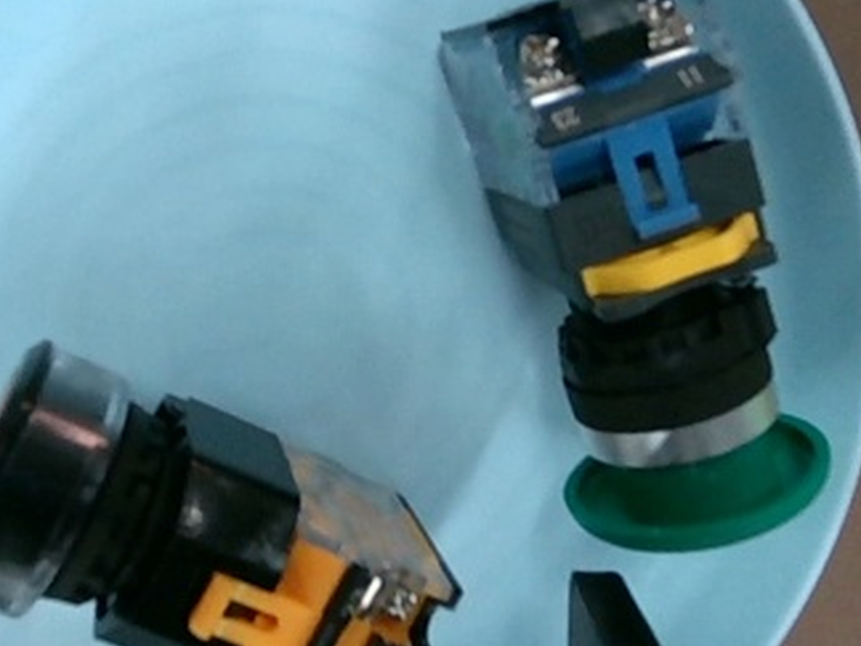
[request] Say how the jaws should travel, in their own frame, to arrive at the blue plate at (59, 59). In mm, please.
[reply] left by 33, up by 86 and forward by 4
